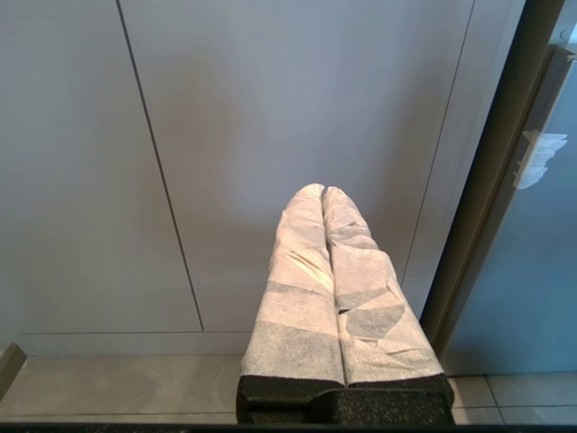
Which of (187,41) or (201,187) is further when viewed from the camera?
(201,187)

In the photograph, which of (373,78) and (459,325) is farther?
(459,325)

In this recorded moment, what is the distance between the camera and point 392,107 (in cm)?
58.4

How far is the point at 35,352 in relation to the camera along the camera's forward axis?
38.30 inches

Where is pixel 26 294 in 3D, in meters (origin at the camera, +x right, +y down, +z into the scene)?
(-0.557, 0.165, 0.823)

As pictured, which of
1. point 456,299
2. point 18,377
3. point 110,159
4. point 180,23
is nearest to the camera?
point 180,23

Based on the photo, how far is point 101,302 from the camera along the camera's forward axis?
85.3 centimetres

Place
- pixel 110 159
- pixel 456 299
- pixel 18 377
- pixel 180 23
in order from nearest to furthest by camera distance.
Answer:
pixel 180 23 < pixel 110 159 < pixel 456 299 < pixel 18 377

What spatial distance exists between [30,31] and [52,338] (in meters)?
0.73

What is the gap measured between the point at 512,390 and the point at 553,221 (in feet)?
1.67

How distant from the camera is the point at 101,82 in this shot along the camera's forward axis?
542mm

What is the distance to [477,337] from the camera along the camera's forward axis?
82.7 centimetres

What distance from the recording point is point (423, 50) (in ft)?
1.75

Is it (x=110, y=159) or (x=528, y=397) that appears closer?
(x=110, y=159)

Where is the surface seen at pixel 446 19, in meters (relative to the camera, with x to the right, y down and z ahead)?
(0.204, -0.255, 0.509)

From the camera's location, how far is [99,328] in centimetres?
91.2

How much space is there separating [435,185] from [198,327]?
618mm

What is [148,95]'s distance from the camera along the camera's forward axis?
556 millimetres

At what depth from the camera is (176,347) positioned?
38.48 inches

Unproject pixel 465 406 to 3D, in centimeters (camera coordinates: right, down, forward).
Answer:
(40.7, 43.6, 89.5)

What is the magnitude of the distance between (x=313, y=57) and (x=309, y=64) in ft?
0.04

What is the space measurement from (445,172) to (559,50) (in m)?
0.23

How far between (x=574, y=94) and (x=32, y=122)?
29.10 inches
